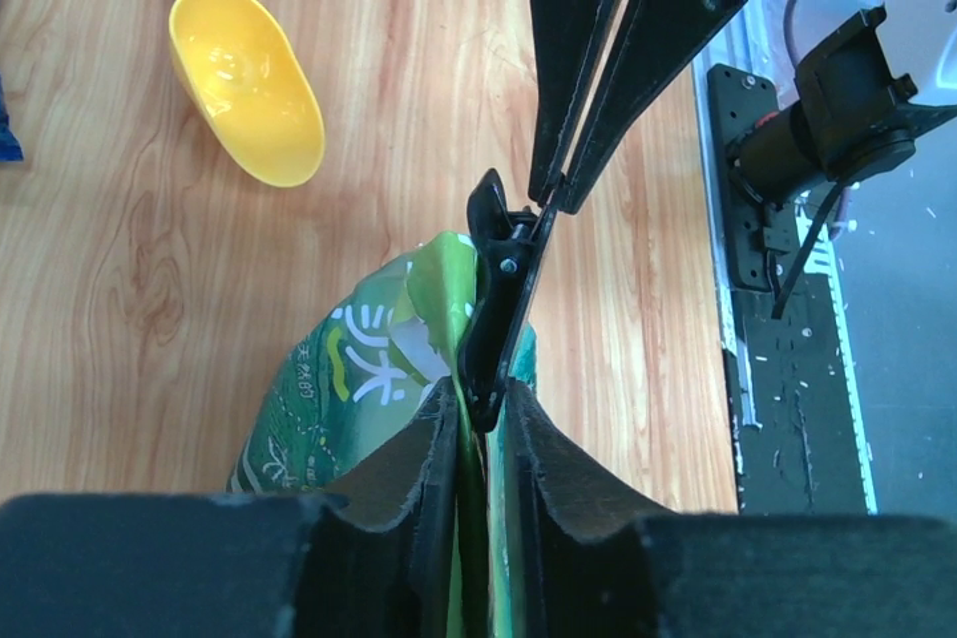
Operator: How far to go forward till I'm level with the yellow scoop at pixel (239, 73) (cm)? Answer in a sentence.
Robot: The fingertips would draw even with the yellow scoop at pixel (239, 73) after a forward move of 22.8 cm.
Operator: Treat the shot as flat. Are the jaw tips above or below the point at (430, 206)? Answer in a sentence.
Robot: In the shot, the jaw tips are below the point at (430, 206).
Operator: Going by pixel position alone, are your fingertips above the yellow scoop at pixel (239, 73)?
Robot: No.
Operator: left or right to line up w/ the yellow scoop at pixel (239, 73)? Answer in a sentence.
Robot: Horizontally, the yellow scoop at pixel (239, 73) is offset from the gripper to the left.
